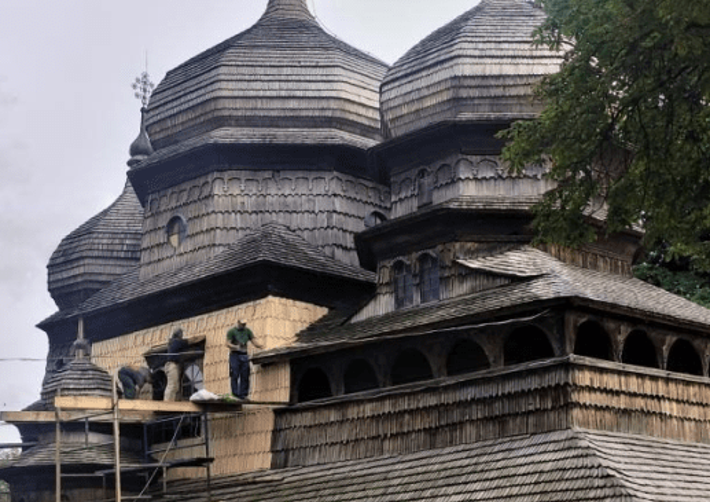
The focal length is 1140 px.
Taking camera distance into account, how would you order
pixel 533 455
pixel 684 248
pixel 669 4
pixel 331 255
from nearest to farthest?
pixel 669 4 → pixel 684 248 → pixel 533 455 → pixel 331 255

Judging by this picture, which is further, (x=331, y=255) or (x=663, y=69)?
(x=331, y=255)

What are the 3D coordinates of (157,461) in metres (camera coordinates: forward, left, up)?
(25.61, 4.43, -4.71)

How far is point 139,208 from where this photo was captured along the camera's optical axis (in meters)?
37.9

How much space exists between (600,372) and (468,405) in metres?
2.38

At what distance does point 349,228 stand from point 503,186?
514cm

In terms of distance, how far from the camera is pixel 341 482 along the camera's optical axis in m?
20.3

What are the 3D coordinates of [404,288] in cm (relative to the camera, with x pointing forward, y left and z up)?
(2428, -106, -79)

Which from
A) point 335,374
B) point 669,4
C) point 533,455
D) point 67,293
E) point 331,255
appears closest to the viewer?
point 669,4

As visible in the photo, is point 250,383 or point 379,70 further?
point 379,70

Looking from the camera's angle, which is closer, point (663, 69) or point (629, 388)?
point (663, 69)

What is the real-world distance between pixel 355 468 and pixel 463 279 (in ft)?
14.7

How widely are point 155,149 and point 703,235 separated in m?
14.7

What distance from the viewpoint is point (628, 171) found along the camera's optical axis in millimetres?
13301

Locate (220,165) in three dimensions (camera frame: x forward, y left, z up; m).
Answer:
(28.75, 3.39, 2.15)

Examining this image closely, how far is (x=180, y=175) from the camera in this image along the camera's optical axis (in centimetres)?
2930

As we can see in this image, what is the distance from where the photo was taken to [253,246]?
25.8 m

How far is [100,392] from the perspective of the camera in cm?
2774

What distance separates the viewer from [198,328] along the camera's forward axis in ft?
86.0

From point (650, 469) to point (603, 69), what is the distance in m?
7.24

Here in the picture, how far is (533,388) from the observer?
18.6m

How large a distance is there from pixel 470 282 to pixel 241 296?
573cm

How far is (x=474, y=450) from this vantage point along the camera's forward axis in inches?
743
